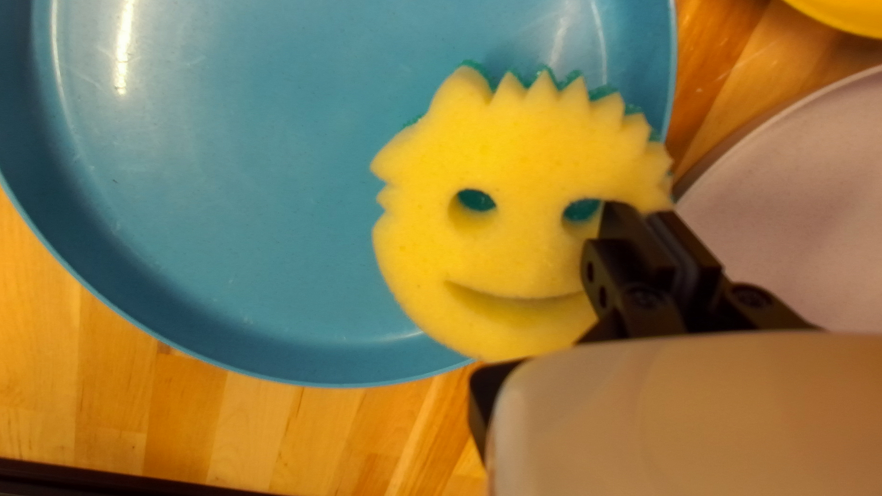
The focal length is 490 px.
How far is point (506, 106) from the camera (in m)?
0.137
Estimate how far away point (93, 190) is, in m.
0.201
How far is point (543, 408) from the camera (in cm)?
7.0
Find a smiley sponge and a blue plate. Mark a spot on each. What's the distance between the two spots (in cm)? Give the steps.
Smiley sponge: at (514, 239), depth ≈ 15.3 cm
Blue plate: at (230, 183), depth ≈ 20.6 cm
Gap across the image ≈ 11.4 cm
Depth gap = 20.6 − 15.3 = 5.3 cm
Distance = √(gap across the image² + depth gap²) = √(11.4² + 5.3²) = 12.6 cm
